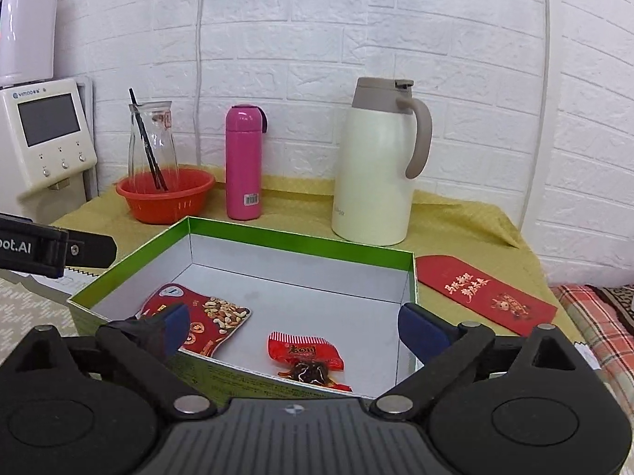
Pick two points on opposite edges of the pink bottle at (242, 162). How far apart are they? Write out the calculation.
Real size: about 6.2 cm
Edges: (225, 162), (261, 162)
Size in pixels = 261 - 225 = 36 px
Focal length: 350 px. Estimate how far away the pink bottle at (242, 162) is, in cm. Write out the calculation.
Depth = focal length * real size / size in pixels = 350 * 6.2 / 36 = 60.3 cm
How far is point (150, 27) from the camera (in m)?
0.605
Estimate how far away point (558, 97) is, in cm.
47.9
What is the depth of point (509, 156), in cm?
55.3
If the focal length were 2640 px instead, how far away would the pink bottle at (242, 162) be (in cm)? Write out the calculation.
Depth = focal length * real size / size in pixels = 2640 * 6.2 / 36 = 454.7 cm
